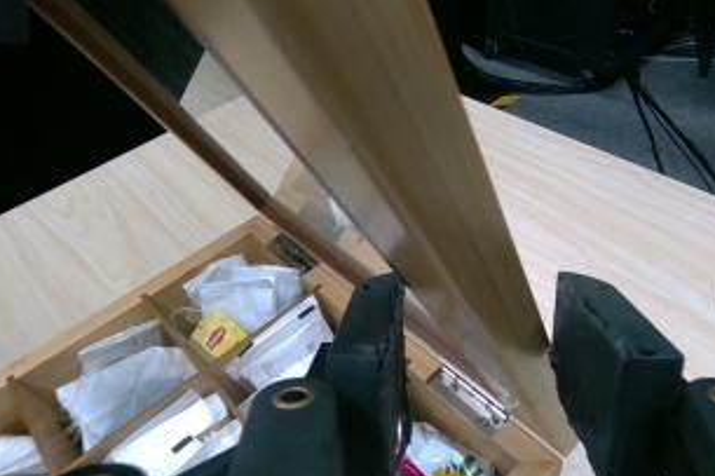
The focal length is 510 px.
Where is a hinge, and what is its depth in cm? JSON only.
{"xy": [455, 388], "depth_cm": 22.6}
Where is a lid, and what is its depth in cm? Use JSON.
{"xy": [338, 64], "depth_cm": 4.8}
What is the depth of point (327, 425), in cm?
6.4
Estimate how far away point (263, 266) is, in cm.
28.3
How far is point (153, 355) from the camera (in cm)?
26.3
